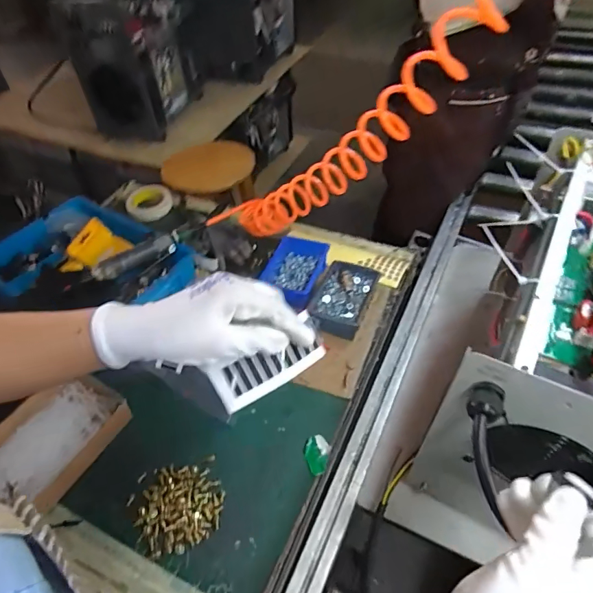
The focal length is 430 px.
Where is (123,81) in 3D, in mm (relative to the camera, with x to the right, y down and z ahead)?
(-640, -789, 1597)

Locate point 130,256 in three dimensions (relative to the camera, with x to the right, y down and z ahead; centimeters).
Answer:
(-31.2, -7.4, 78.7)

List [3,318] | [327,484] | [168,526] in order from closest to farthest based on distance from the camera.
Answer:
[3,318] < [168,526] < [327,484]

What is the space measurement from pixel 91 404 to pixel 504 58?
103.3 cm

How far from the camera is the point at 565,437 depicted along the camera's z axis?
0.39 m

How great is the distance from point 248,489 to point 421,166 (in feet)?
2.80

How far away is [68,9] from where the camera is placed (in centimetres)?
145.1

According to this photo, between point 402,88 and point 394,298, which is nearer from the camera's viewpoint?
point 402,88

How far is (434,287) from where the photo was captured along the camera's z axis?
0.88 meters

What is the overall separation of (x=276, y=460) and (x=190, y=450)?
0.430 feet

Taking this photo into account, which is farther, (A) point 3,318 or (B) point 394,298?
(B) point 394,298

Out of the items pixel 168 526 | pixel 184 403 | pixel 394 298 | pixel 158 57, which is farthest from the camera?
pixel 158 57

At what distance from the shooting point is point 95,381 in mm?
675

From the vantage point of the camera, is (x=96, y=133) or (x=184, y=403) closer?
(x=184, y=403)

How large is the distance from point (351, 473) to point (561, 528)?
15.22 inches

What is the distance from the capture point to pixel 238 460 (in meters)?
0.61

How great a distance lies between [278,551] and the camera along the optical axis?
52.9cm

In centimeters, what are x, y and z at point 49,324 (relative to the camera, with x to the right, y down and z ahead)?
(-20.9, 2.4, 34.6)

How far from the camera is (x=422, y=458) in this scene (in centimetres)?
59.4

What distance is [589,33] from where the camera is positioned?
183.0 centimetres

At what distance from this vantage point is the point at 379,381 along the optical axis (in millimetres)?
719

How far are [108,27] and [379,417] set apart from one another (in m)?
1.52

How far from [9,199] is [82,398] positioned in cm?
78.5
